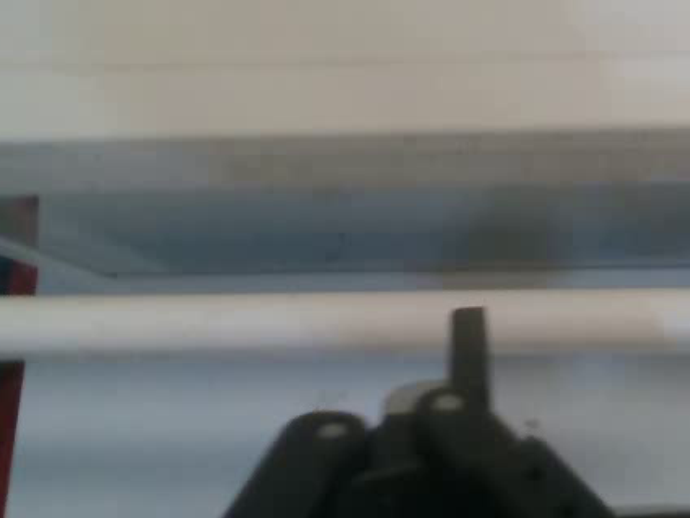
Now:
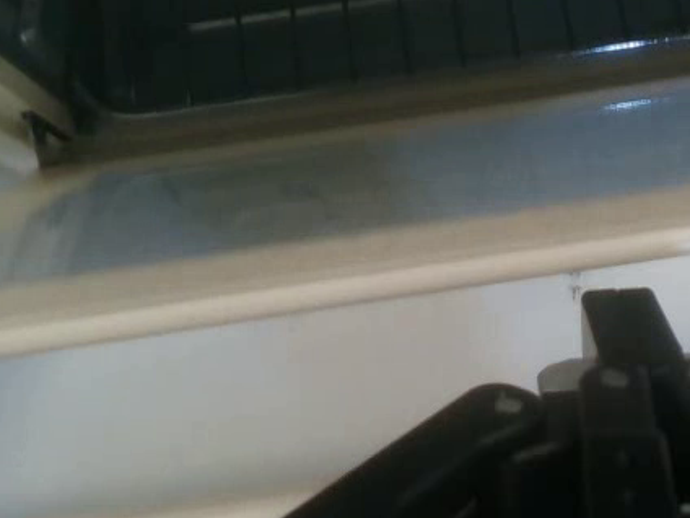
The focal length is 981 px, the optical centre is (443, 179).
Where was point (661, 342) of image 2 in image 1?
on the gripper
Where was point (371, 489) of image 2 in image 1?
on the gripper
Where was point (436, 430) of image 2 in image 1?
on the gripper
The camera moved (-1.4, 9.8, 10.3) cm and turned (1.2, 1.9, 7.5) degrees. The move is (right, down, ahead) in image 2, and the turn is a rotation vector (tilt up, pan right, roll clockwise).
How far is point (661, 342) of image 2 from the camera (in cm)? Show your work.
Same point in image 1: it moves with the camera, so can't triangulate
Depth by eye ≈ 14.9 cm
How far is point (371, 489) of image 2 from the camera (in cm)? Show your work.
Same point in image 1: it moves with the camera, so can't triangulate
Depth by eye ≈ 11.4 cm
